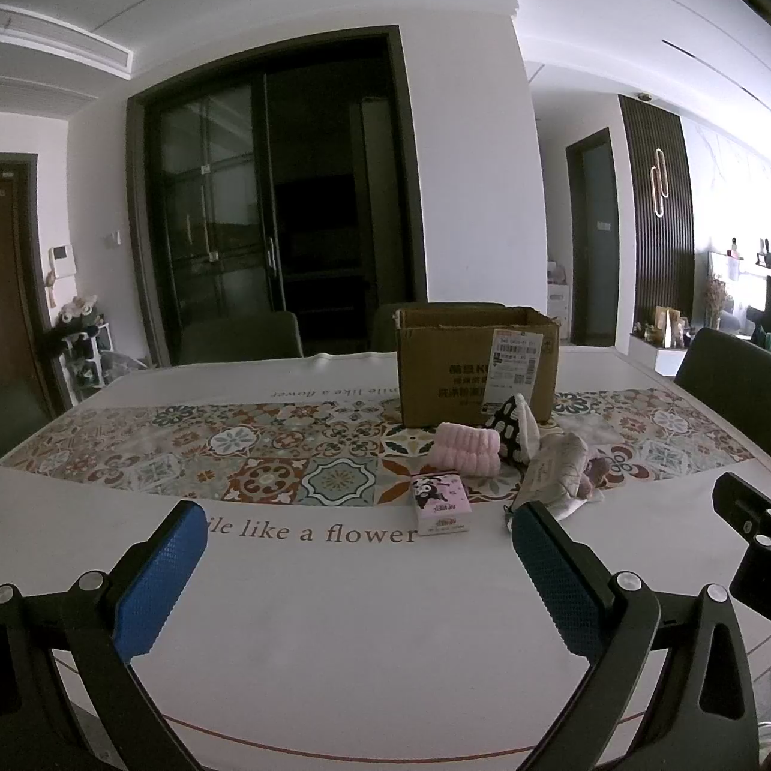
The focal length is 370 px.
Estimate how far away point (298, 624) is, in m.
0.254
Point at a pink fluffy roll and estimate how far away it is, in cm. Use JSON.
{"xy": [465, 450], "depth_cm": 38.9}
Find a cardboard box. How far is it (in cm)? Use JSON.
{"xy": [441, 344], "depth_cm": 48.5}
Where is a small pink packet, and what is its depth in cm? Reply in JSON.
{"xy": [441, 504], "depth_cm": 34.2}
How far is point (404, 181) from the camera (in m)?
1.503
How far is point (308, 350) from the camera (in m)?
1.979
